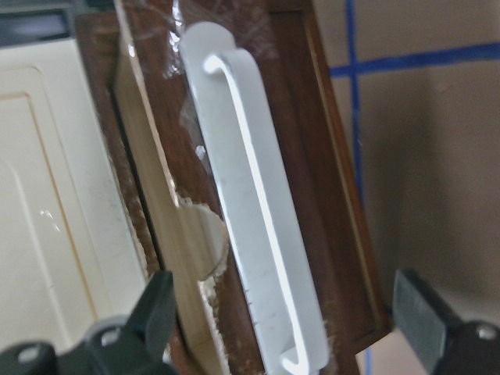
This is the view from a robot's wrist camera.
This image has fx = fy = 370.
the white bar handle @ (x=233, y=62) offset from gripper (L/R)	22 millimeters to the left
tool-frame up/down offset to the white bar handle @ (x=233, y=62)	90 millimeters up
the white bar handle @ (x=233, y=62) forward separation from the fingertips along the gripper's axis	16 millimeters
